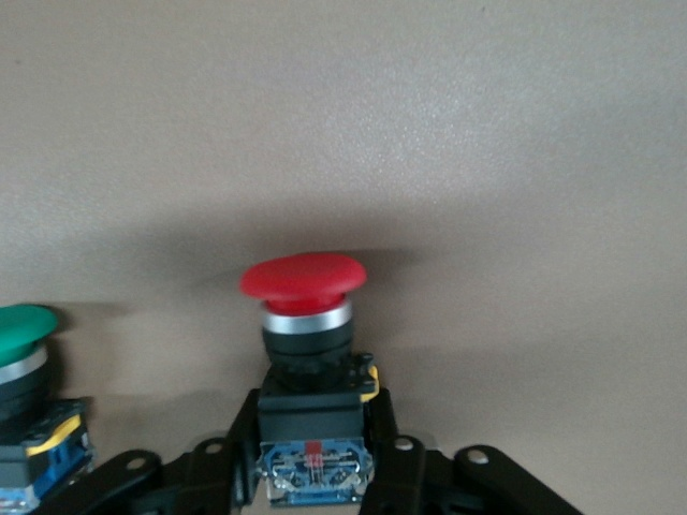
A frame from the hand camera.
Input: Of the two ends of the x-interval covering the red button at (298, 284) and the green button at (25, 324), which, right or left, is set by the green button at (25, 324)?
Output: left
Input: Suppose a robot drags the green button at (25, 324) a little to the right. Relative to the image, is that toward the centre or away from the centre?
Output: toward the centre
